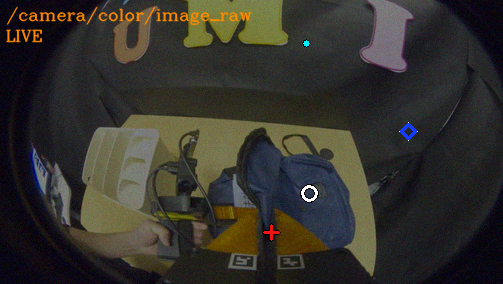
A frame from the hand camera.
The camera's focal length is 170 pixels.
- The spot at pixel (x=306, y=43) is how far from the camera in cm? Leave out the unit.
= 35.3
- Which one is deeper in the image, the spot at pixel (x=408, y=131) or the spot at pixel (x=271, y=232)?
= spot at pixel (x=408, y=131)
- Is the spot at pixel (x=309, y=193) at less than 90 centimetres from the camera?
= yes
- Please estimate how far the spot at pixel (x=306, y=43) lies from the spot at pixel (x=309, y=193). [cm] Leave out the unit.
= 46.0
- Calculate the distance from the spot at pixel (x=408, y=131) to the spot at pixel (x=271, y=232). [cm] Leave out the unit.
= 70.0
